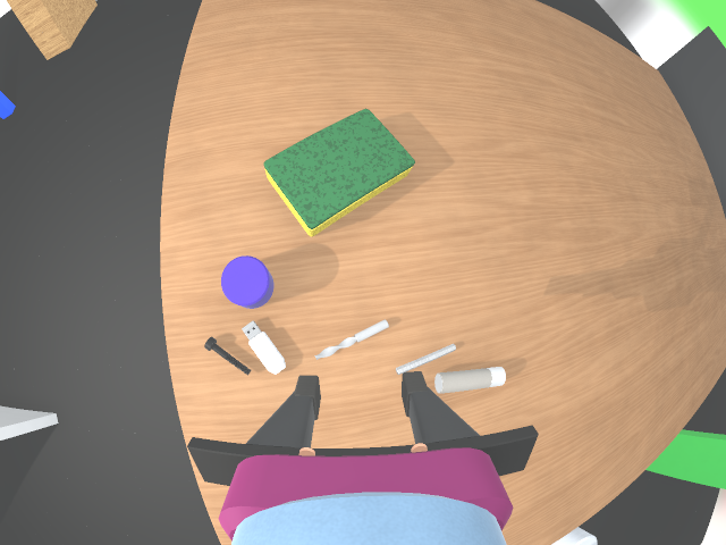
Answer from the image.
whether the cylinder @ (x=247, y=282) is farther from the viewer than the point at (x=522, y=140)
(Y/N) N
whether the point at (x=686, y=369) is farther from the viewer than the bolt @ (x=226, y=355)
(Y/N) Y
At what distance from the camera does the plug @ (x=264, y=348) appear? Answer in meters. around 0.231 m
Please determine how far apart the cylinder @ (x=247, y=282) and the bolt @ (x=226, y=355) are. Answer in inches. around 2.6 in
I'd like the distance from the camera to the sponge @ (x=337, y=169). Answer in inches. around 9.9 in
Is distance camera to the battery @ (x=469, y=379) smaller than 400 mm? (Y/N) Y
